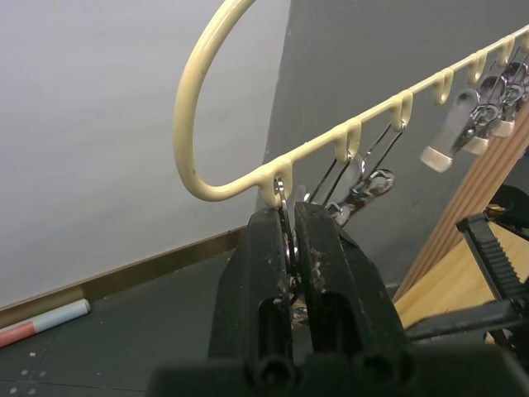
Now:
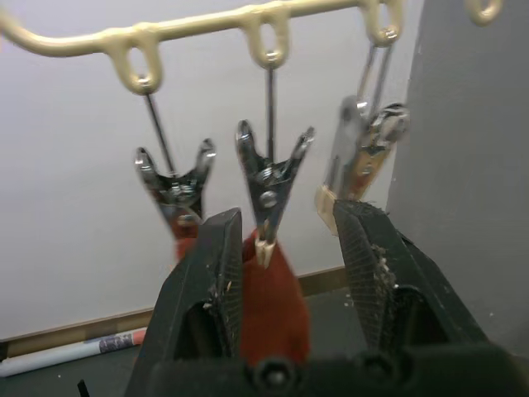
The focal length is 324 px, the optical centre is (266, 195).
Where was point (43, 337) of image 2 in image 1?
out of view
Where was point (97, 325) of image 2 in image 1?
out of view
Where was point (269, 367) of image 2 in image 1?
on the gripper
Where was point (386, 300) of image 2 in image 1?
on the gripper
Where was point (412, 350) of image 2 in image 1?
on the gripper
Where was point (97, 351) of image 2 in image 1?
out of view
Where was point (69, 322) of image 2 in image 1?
out of view
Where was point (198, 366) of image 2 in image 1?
on the gripper
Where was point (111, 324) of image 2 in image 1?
out of view
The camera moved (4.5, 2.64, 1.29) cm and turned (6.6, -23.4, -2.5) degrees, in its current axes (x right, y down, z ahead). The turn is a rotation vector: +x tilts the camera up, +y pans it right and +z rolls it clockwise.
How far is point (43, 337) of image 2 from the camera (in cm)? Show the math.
Match in image 1: out of view, so can't triangulate
Depth by eye ≈ 92.6 cm
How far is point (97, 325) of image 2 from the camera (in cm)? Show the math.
Match in image 1: out of view, so can't triangulate
Depth by eye ≈ 95.4 cm
